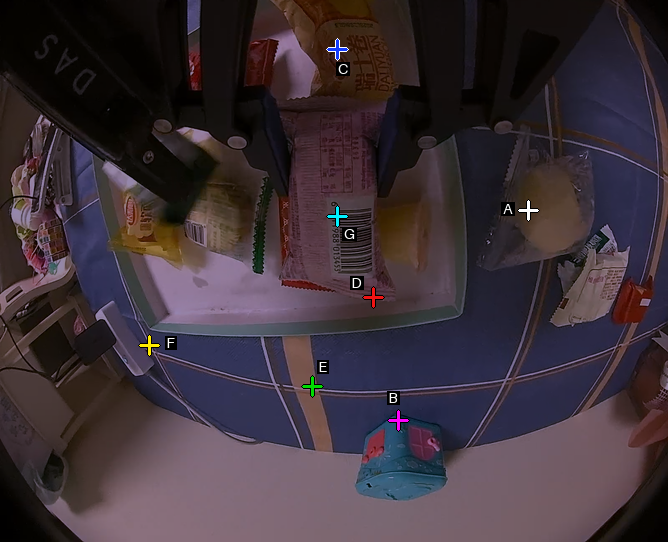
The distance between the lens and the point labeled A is 0.12m.
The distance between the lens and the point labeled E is 0.23m.
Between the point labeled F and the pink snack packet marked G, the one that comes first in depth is the pink snack packet marked G.
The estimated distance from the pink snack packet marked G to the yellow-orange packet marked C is 0.08m.
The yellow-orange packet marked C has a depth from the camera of 0.09m.
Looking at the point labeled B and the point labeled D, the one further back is the point labeled B.
